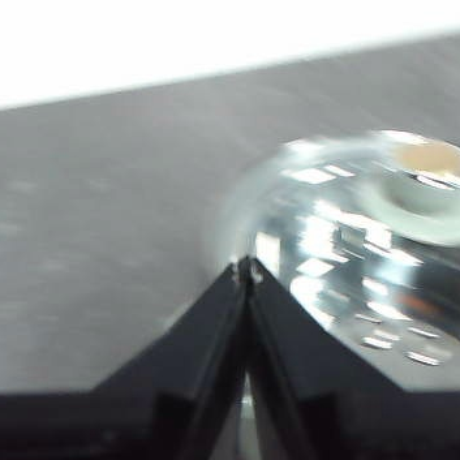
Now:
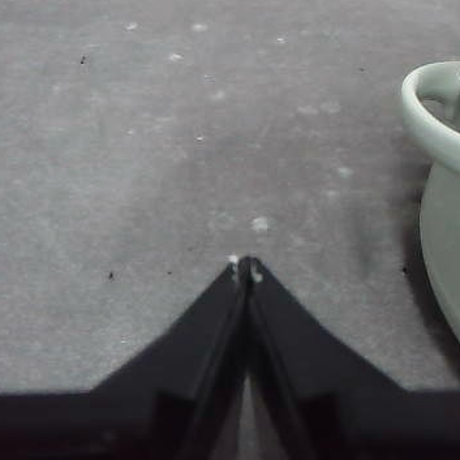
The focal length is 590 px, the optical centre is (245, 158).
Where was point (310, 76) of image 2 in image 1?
[125, 219]
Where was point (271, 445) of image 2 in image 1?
on the gripper
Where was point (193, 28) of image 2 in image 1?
[14, 185]
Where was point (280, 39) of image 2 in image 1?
[95, 182]
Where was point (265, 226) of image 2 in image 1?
hidden
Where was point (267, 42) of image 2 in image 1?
[84, 188]
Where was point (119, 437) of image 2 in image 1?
on the gripper
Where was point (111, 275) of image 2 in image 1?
out of view
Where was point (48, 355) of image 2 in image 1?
out of view
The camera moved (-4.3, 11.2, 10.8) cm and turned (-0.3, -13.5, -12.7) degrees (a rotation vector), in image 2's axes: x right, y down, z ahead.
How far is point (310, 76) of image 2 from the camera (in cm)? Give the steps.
In image 1: (125, 219)
Lens distortion: small
Corrected for the turn = (125, 219) rotated by (0.3, 13.5, 12.7) degrees = (255, 203)
Disparity in y = 203 − 76 = 127 px
Pixels from centre = 203 − 158 = 45 px
Depth = (focal length × move down − pixels from centre × move ahead) / disparity = (590 × 11.2 − 45 × 10.8) / 127 = (6608 − 486) / 127 = 6122 / 127 = 48.2 cm
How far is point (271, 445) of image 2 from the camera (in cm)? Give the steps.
In image 1: it moves with the camera, so can't triangulate
Estimated depth ≈ 9.5 cm
